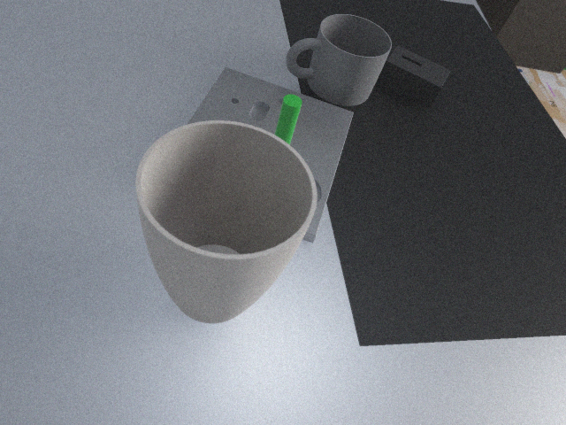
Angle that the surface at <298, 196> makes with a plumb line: 4°
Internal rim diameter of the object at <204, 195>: 8 cm
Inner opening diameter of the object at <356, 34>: 7 cm
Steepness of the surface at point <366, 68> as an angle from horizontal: 89°
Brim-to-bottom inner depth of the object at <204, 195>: 10 cm
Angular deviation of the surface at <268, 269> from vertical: 4°
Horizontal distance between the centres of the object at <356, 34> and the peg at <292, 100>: 13 cm
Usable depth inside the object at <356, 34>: 6 cm
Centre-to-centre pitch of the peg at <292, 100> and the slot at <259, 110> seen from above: 5 cm
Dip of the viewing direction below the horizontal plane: 51°
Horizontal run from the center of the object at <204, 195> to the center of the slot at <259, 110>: 18 cm
